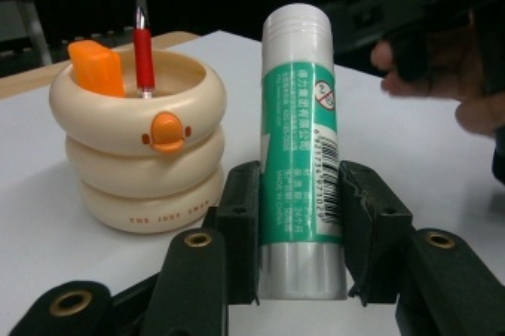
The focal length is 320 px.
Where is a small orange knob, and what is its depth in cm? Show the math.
Pixel: (167, 128)
Edges: (167, 113), (167, 152)
Span in pixels = 152 - 113 = 39 px
True span ≈ 2.0 cm
Distance from the camera = focal length · true span / span in pixels = 320 · 2.0 / 39 = 16.4 cm
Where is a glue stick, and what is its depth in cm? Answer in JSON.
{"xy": [302, 266], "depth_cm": 7.7}
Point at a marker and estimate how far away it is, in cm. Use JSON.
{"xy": [144, 78], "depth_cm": 21.7}
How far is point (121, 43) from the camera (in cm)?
214.6
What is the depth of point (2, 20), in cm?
136.5
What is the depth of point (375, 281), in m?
0.070
